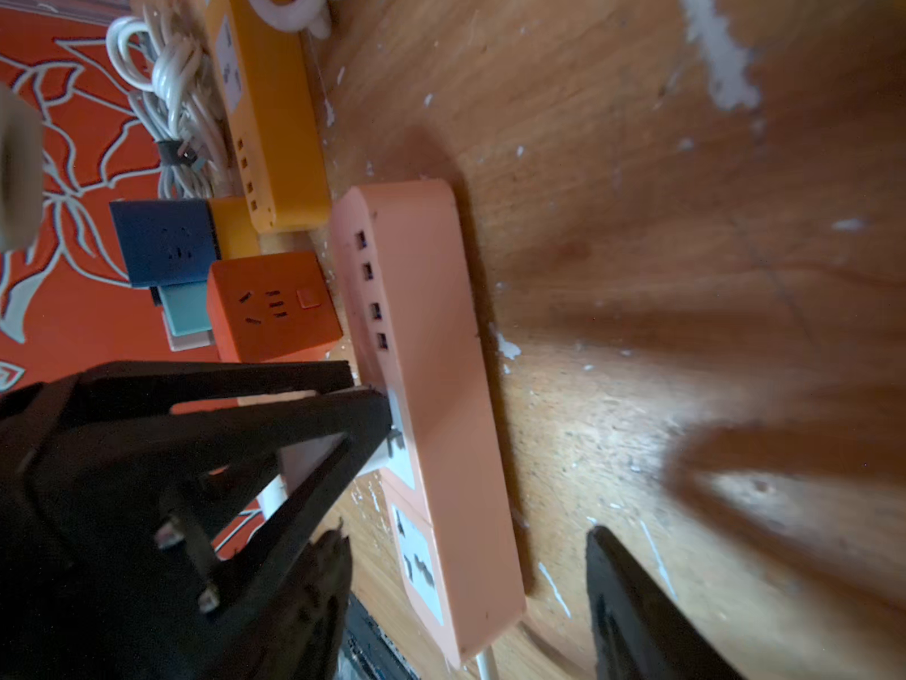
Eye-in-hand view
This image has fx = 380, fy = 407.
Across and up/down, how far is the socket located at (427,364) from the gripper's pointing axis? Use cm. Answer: left 1.4 cm, then up 2.2 cm
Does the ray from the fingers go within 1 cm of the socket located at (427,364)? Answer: no
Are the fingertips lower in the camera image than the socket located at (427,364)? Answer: yes
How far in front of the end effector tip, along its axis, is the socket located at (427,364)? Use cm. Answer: 4.7 cm
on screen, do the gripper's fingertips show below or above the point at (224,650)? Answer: above
